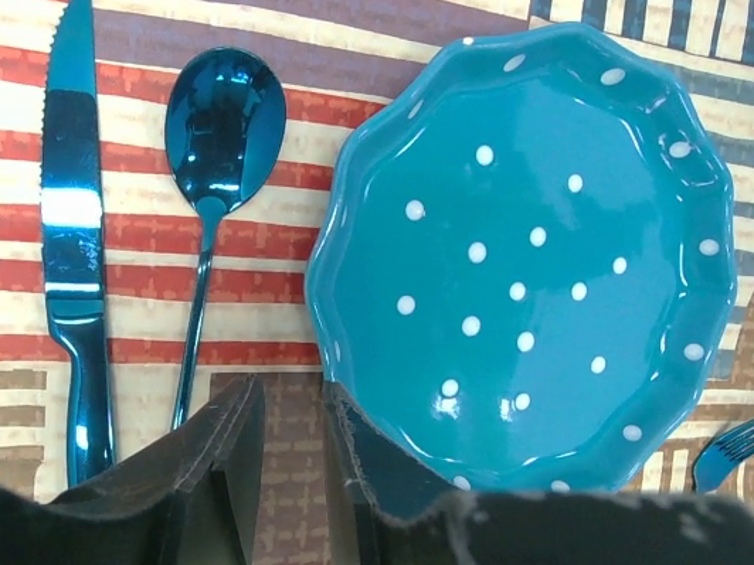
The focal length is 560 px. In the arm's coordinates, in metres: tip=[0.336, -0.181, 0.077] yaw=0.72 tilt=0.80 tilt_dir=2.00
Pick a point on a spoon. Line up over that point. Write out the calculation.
Spoon: pixel (226, 116)
Going straight down, the gripper lands at: (248, 346)
Gap right in the picture: about -0.011 m
Gap up in the picture: about 0.079 m
Picture right, in the arm's axes = (cos(yaw), sin(yaw)) = (cos(0.72), sin(0.72)) = (0.752, 0.659)
Picture up, in the arm's axes = (-sin(yaw), cos(yaw)) = (-0.659, 0.752)
Move = gap right * picture right + gap up * picture up = -0.011 * (0.752, 0.659) + 0.079 * (-0.659, 0.752) = (-0.060, 0.052) m
Goal = tip + move = (0.336, -0.181) + (-0.060, 0.052) = (0.276, -0.129) m
Length of the move = sqrt((-0.060)^2 + 0.052^2) = 0.079 m
Lined up before the move (within 0.02 m)? 0.079 >= 0.02, so no
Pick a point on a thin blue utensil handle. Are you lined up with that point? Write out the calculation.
Thin blue utensil handle: pixel (75, 320)
Going straight down, the gripper lands at: (248, 346)
Gap right in the picture: about -0.061 m
Gap up in the picture: about 0.012 m
Picture right, in the arm's axes = (cos(yaw), sin(yaw)) = (cos(0.72), sin(0.72)) = (0.752, 0.659)
Picture up, in the arm's axes = (-sin(yaw), cos(yaw)) = (-0.659, 0.752)
Move = gap right * picture right + gap up * picture up = -0.061 * (0.752, 0.659) + 0.012 * (-0.659, 0.752) = (-0.054, -0.031) m
Goal = tip + move = (0.336, -0.181) + (-0.054, -0.031) = (0.282, -0.212) m
Length of the move = sqrt((-0.054)^2 + (-0.031)^2) = 0.062 m
Lined up (within 0.02 m)? 0.062 >= 0.02, so no
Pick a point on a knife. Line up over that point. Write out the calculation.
Knife: pixel (71, 176)
Going straight down, the gripper lands at: (248, 346)
Gap right in the picture: about -0.060 m
Gap up in the picture: about 0.061 m
Picture right, in the arm's axes = (cos(yaw), sin(yaw)) = (cos(0.72), sin(0.72)) = (0.752, 0.659)
Picture up, in the arm's axes = (-sin(yaw), cos(yaw)) = (-0.659, 0.752)
Move = gap right * picture right + gap up * picture up = -0.060 * (0.752, 0.659) + 0.061 * (-0.659, 0.752) = (-0.085, 0.006) m
Goal = tip + move = (0.336, -0.181) + (-0.085, 0.006) = (0.251, -0.175) m
Length of the move = sqrt((-0.085)^2 + 0.006^2) = 0.085 m
Lined up before the move (within 0.02 m)? 0.085 >= 0.02, so no
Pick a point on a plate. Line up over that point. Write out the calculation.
Plate: pixel (522, 268)
Going straight down, the gripper lands at: (248, 346)
Gap right in the picture: about 0.115 m
Gap up in the picture: about 0.029 m
Picture right, in the arm's axes = (cos(yaw), sin(yaw)) = (cos(0.72), sin(0.72)) = (0.752, 0.659)
Picture up, in the arm's axes = (-sin(yaw), cos(yaw)) = (-0.659, 0.752)
Move = gap right * picture right + gap up * picture up = 0.115 * (0.752, 0.659) + 0.029 * (-0.659, 0.752) = (0.067, 0.098) m
Goal = tip + move = (0.336, -0.181) + (0.067, 0.098) = (0.403, -0.083) m
Length of the move = sqrt(0.067^2 + 0.098^2) = 0.119 m
Lined up before the move (within 0.02 m)? 0.119 >= 0.02, so no
